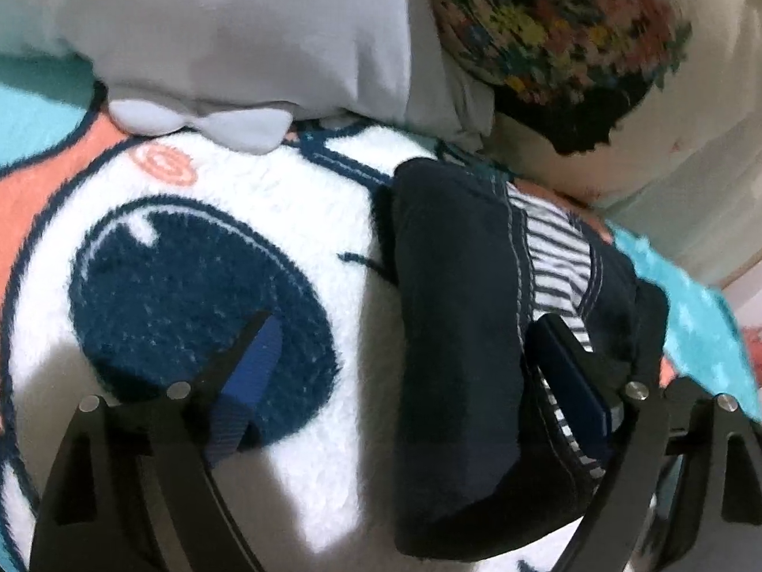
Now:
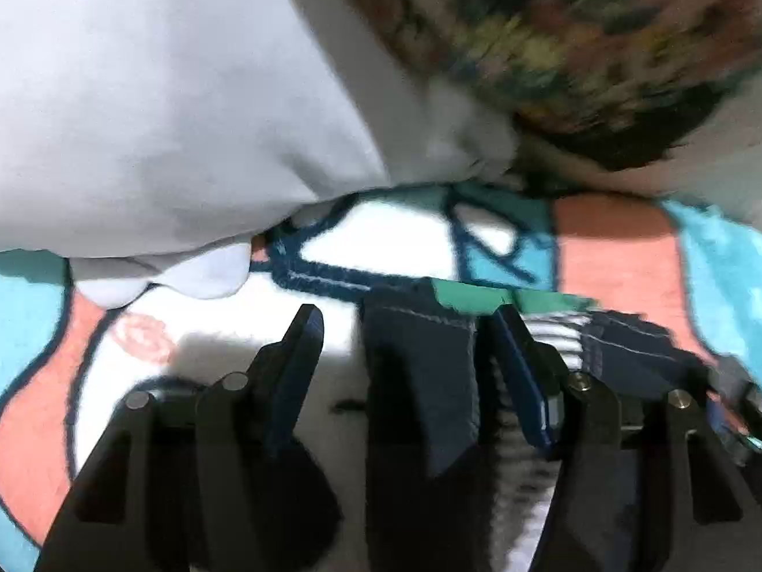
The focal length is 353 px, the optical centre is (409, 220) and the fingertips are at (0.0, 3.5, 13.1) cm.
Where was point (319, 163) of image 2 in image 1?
[374, 66]
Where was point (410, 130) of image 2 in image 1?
[431, 77]
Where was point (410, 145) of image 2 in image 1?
[427, 87]
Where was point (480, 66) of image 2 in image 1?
[492, 36]
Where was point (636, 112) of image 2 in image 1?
[588, 89]
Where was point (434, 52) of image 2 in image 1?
[465, 21]
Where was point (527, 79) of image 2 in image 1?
[520, 52]
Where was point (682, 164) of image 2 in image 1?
[621, 156]
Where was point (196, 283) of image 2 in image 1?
[237, 130]
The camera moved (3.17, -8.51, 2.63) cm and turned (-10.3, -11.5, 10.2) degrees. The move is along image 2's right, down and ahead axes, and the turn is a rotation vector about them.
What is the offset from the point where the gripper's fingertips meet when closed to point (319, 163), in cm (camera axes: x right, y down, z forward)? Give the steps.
In image 1: (374, 66)
Lens distortion: too large to triangulate
Depth: about 12.6 cm
Right of the camera = (x - centre x) * depth / focal length = (319 - 409) * 12.6 / 353 = -3.2 cm
Down from the camera = (y - centre y) * depth / focal length = (163 - 220) * 12.6 / 353 = -2.0 cm
Offset = (right, down, depth) - fingertips = (-3.2, -2.0, 12.6) - (0.0, 3.5, 13.1) = (-3.2, -5.5, -0.5) cm
If I closed now, would that point be between the fingertips? no
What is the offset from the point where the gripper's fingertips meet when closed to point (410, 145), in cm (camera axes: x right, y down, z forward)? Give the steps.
In image 1: (427, 87)
Lens distortion: small
Corrected for the turn = (427, 87) rotated by (10.3, 11.5, -10.2) degrees = (471, -4)
Disparity in y = -4 - 145 = -149 px
Pixels from centre = -4 - 220 = -224 px
Depth = (focal length * move down - pixels from centre * move ahead) / disparity = (353 * (-8.51) - (-224) * 2.63) / (-149) = (-3004.03 - (-589.12)) / (-149) = -2414.91 / (-149) = 16.2 cm
Right of the camera = (x - centre x) * depth / focal length = (410 - 409) * 16.2 / 353 = 0.0 cm
Down from the camera = (y - centre y) * depth / focal length = (145 - 220) * 16.2 / 353 = -3.4 cm
Offset = (right, down, depth) - fingertips = (0.0, -3.4, 16.2) - (0.0, 3.5, 13.1) = (0.0, -6.9, 3.1) cm
If I closed now, would that point be between the fingertips? no
